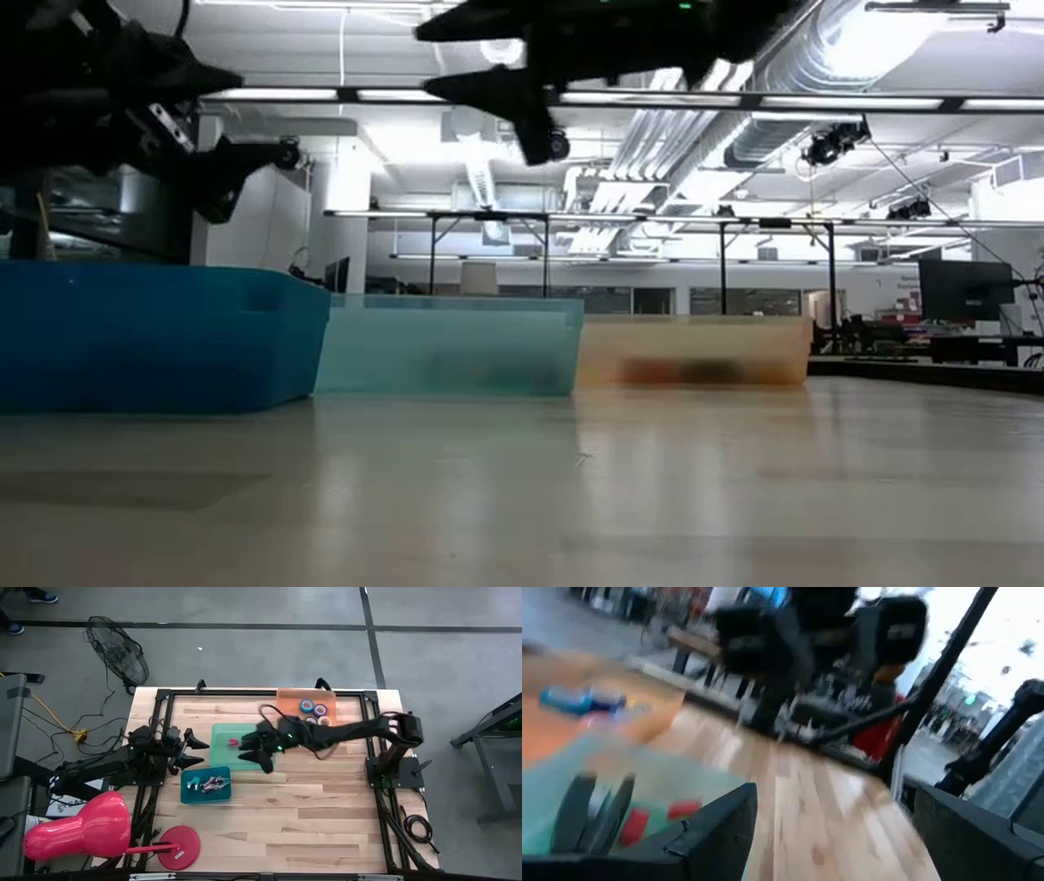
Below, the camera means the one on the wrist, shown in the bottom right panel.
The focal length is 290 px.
The TCP must translate sideways to align with the stapler at 598,813, by eight inches to the left.
Measured along the approach axis, the fingertips are short of the stapler at 598,813 by five inches.
